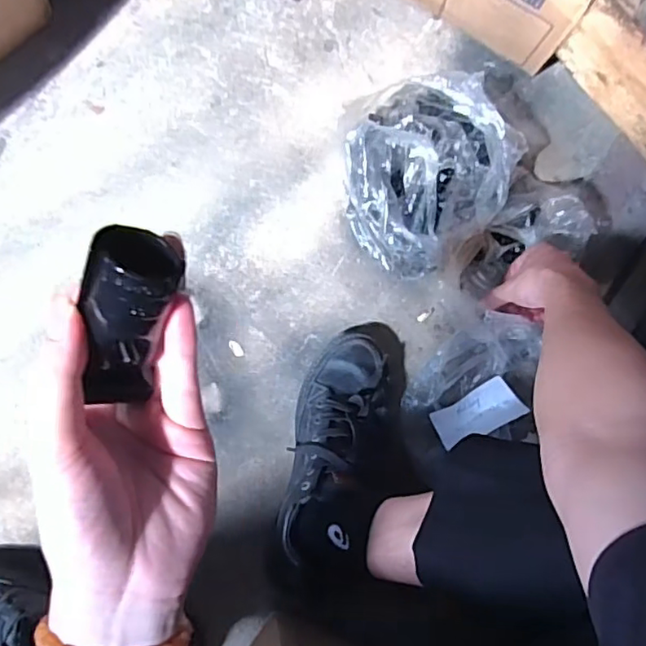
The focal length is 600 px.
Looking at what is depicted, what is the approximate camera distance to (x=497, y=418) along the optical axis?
23.55 inches

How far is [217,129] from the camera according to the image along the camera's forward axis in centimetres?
67.7

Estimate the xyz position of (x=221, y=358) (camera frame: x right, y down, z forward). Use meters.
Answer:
(-0.105, 0.042, 0.641)

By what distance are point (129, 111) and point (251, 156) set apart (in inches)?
5.02

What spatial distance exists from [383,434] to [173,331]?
38.8 cm

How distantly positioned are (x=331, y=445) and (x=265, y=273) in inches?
8.27

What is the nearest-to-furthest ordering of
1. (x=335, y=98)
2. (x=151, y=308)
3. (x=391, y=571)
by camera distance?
(x=151, y=308), (x=391, y=571), (x=335, y=98)

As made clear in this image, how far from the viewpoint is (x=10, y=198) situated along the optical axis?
2.119 feet

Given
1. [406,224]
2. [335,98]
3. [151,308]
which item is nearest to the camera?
[151,308]

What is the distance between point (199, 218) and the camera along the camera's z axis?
659mm

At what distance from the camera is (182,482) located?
26.1 cm

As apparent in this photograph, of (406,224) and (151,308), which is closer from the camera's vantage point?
(151,308)

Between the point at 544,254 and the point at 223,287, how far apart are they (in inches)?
12.77

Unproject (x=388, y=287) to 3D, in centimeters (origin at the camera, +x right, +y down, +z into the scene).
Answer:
(7.4, -3.4, 66.4)

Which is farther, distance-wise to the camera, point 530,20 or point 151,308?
point 530,20

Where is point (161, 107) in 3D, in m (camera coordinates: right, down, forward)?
(-0.161, -0.210, 0.677)

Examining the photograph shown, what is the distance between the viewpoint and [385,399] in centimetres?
61.8

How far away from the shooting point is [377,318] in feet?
2.16

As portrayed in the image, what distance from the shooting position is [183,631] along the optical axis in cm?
26.5

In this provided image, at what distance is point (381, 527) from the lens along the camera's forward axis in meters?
0.47

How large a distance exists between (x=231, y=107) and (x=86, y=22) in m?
0.16

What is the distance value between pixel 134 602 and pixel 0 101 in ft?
1.92

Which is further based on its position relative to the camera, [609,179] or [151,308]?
[609,179]
